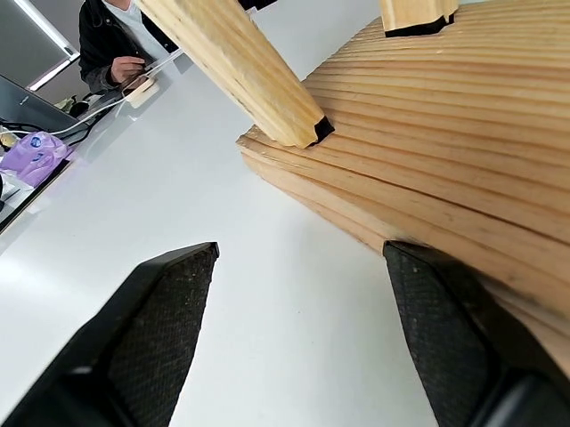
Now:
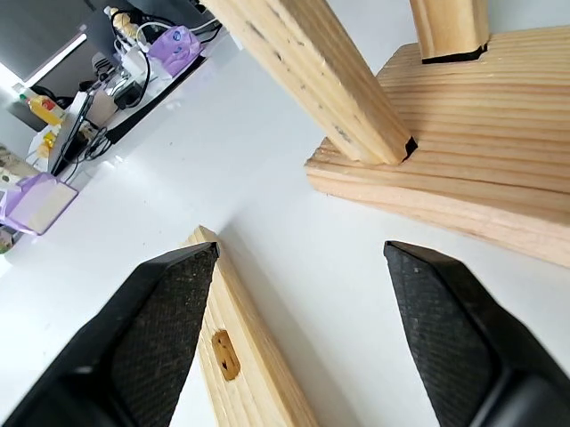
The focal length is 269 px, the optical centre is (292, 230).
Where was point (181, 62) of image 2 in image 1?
[44, 169]
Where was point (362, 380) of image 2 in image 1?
out of view
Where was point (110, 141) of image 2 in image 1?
out of view
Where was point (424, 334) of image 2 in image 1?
on the gripper
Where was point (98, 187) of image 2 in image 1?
out of view
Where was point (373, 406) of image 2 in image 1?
out of view
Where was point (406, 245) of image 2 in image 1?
on the gripper
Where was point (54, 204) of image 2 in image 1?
out of view
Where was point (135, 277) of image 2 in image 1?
on the gripper
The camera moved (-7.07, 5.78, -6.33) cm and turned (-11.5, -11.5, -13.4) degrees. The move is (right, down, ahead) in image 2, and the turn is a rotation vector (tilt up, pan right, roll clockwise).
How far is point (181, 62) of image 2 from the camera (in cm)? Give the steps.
Match in image 1: (44, 169)
Lens distortion: small
Corrected for the turn = (44, 169) rotated by (11.5, 11.5, 13.4) degrees = (138, 75)
Disparity in x = 138 - 181 = -43 px
Pixels from centre = 138 - 292 = -154 px
Depth = (focal length * move right - pixels from centre * move ahead) / disparity = (269 * (-7.07) - (-154) * (-6.33)) / (-43) = (-1901.83 - 974.82) / (-43) = -2876.65 / (-43) = 66.9 cm
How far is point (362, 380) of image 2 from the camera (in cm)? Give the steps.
Match in image 1: out of view, so can't triangulate
Estimated depth ~ 12.4 cm
